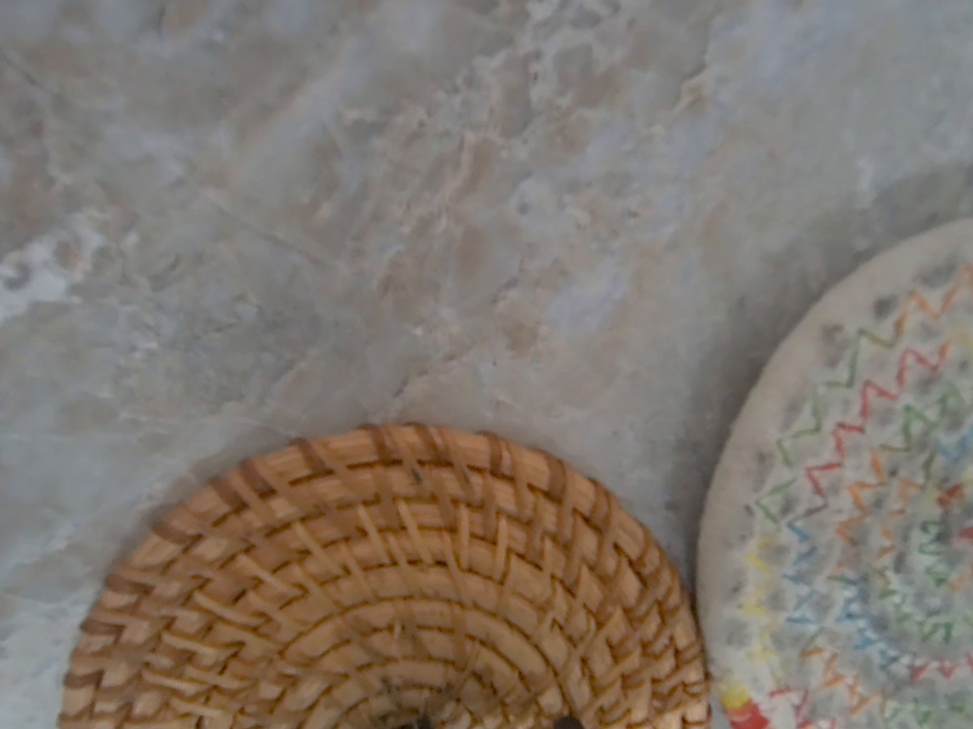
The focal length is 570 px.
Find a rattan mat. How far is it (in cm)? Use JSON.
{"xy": [378, 587], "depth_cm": 8.9}
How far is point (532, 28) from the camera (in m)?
0.081
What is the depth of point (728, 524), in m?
0.096
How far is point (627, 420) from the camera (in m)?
0.093
